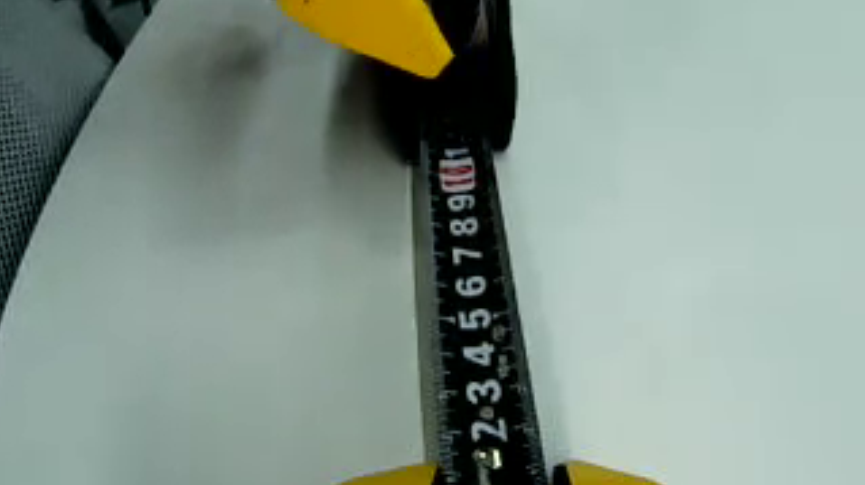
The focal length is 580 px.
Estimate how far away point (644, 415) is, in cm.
13.4
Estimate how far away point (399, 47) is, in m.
0.152
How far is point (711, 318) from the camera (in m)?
0.151
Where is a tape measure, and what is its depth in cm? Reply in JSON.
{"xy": [478, 396], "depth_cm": 11.8}
